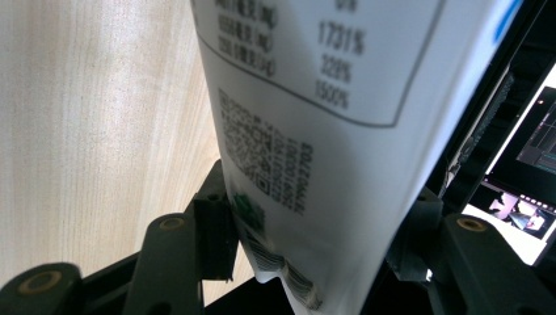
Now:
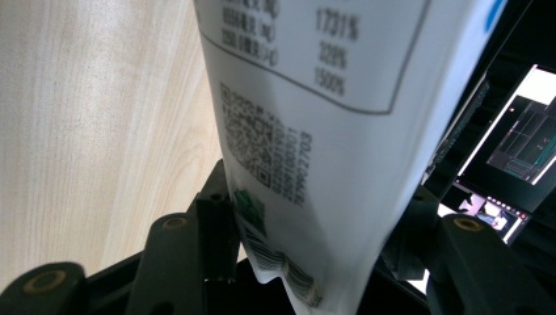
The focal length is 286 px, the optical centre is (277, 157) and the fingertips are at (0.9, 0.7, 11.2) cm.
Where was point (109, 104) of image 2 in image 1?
[132, 115]
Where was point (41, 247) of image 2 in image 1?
[73, 258]
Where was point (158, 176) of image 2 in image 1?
[181, 185]
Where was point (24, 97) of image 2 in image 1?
[54, 113]
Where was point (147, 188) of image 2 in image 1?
[171, 197]
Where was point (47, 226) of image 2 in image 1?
[78, 237]
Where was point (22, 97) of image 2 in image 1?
[53, 113]
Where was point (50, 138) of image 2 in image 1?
[79, 151]
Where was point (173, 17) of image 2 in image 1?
[190, 27]
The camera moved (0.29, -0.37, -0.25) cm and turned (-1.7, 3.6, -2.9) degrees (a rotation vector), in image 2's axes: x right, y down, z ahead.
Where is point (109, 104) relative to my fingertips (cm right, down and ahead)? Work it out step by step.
Same point in image 1: (132, 115)
Lens distortion: small
With the camera's turn undone = (132, 115) rotated by (1.7, -3.6, 2.9) degrees = (110, 97)
Shift in y = 97 - 104 = -7 px, too small to triangulate
Depth by eye ≈ 17.6 cm
Right of the camera = (x - centre x) · depth / focal length = (109 - 277) · 17.6 / 286 = -10.3 cm
Down from the camera = (y - centre y) · depth / focal length = (104 - 157) · 17.6 / 286 = -3.3 cm
Offset = (right, down, depth) - fingertips = (-10.3, -3.3, 17.6) - (0.9, 0.7, 11.2) = (-11.2, -4.0, 6.4) cm
If I closed now, would that point be between the fingertips? no
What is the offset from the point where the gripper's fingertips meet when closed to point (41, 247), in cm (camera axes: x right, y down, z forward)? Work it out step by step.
Same point in image 1: (73, 258)
Lens distortion: small
With the camera's turn undone = (73, 258) rotated by (1.7, -3.6, 2.9) degrees = (42, 242)
Shift in y = 242 - 247 = -5 px, too small to triangulate
Depth by eye ≈ 18.9 cm
Right of the camera ≈ -15.8 cm
Down from the camera ≈ 6.0 cm
Offset = (right, down, depth) - fingertips = (-15.8, 6.0, 18.9) - (0.9, 0.7, 11.2) = (-16.7, 5.3, 7.7) cm
If I closed now, would that point be between the fingertips? no
